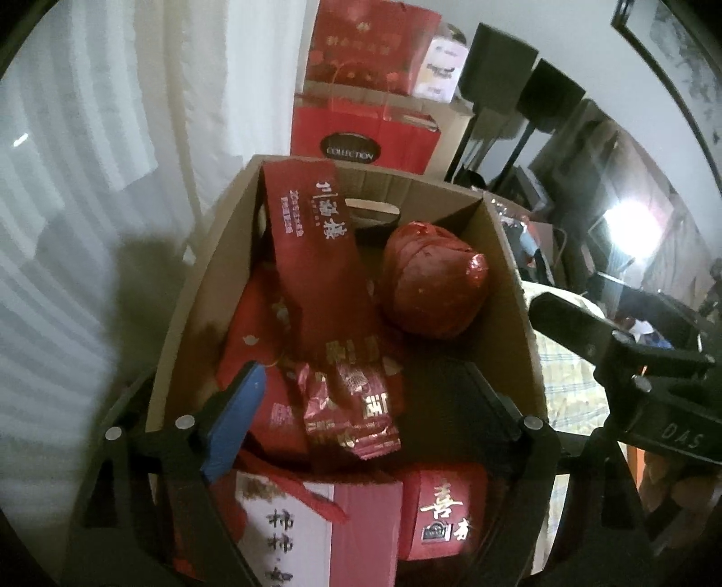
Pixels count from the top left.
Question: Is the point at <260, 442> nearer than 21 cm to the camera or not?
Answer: yes

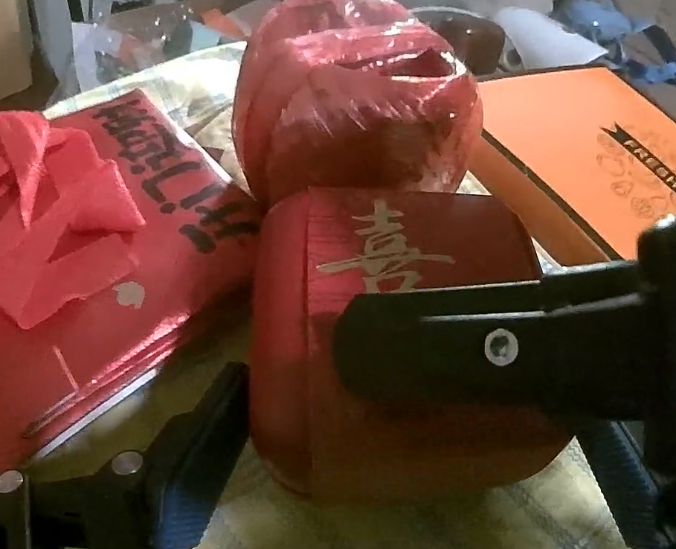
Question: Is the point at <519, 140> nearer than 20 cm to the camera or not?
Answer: no

